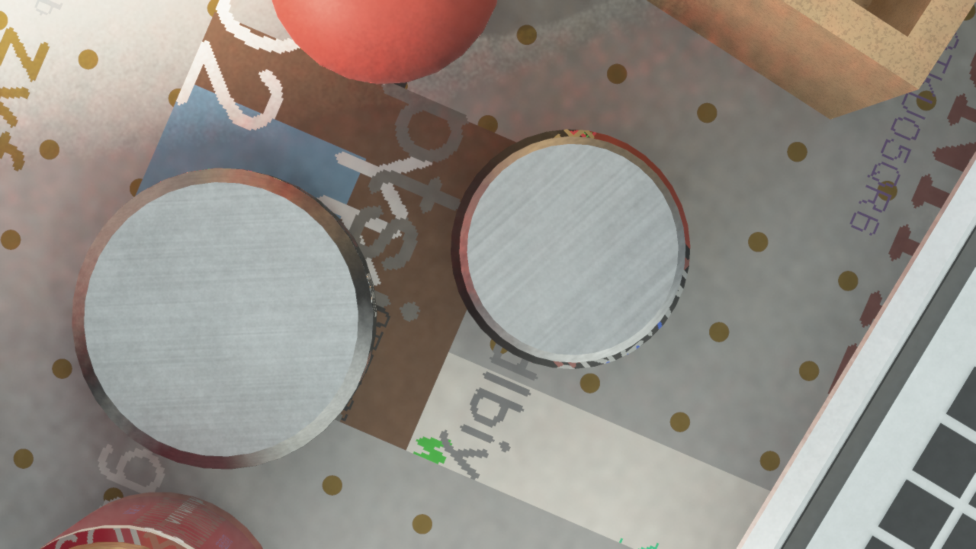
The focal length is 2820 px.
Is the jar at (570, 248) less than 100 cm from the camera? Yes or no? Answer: yes
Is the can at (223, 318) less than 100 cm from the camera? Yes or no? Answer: yes
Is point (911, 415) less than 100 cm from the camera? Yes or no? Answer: yes
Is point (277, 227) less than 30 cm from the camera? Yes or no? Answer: no
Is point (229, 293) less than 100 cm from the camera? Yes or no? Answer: yes
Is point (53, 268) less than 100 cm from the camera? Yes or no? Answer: yes
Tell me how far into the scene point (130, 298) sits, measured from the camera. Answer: 79.0 cm
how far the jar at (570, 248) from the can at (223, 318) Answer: 11.8 cm
